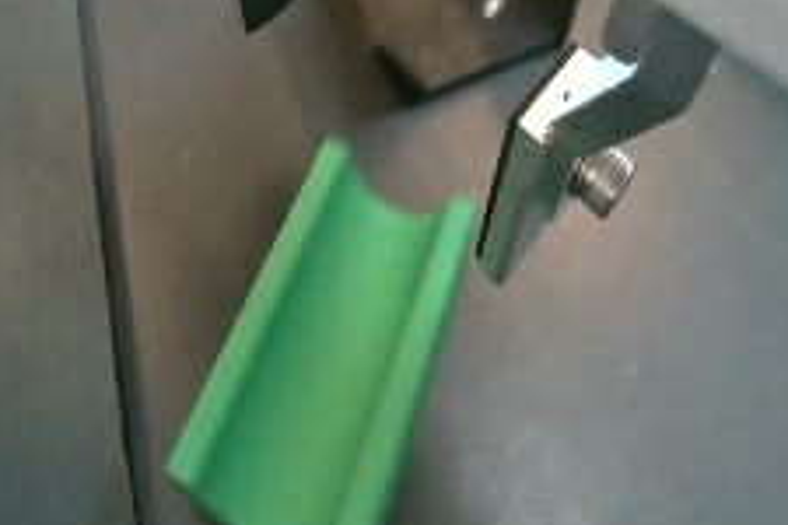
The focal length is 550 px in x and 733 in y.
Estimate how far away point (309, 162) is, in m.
0.242
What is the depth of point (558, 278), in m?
0.213
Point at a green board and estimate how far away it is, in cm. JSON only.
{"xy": [295, 442], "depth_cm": 17.0}
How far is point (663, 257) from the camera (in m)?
0.215
